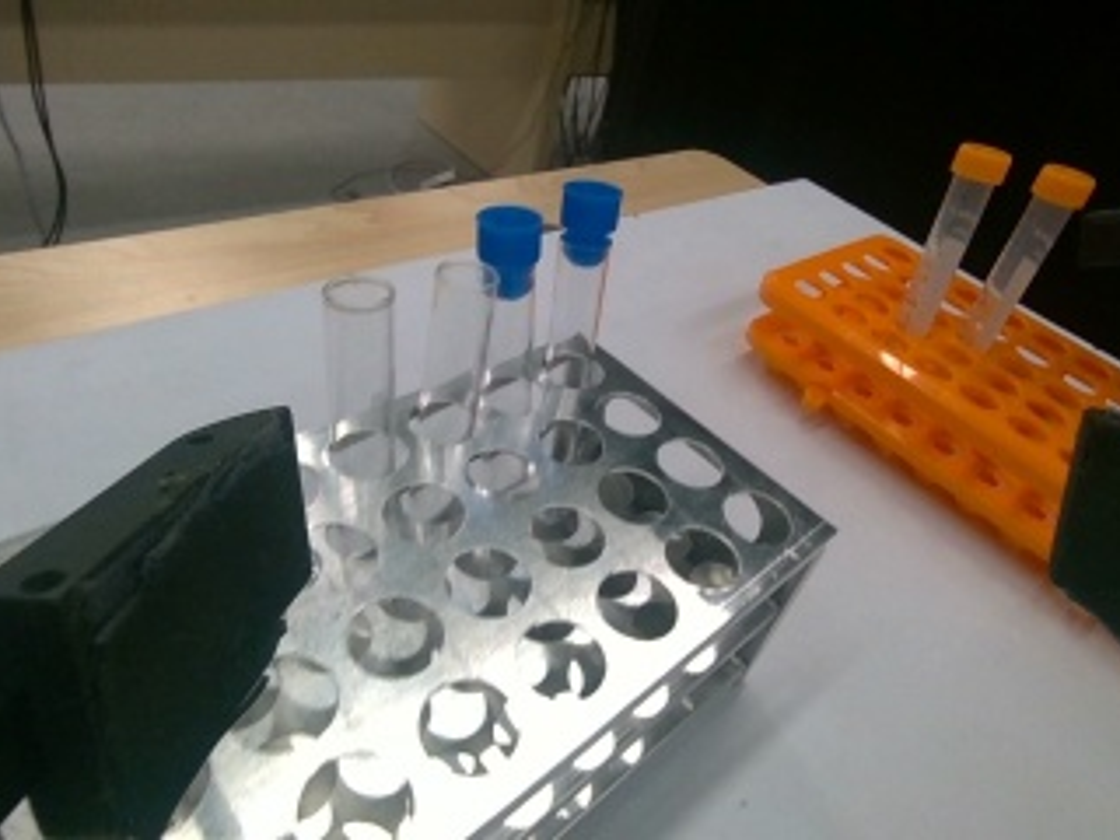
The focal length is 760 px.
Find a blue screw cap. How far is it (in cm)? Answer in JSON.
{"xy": [509, 222], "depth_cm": 18.2}
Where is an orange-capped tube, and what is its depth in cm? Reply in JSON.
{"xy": [981, 166], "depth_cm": 30.6}
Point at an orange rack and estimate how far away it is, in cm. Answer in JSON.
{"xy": [960, 411], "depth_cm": 31.1}
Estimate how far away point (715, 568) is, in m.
0.188
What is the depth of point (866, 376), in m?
0.361
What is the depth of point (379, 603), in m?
0.154
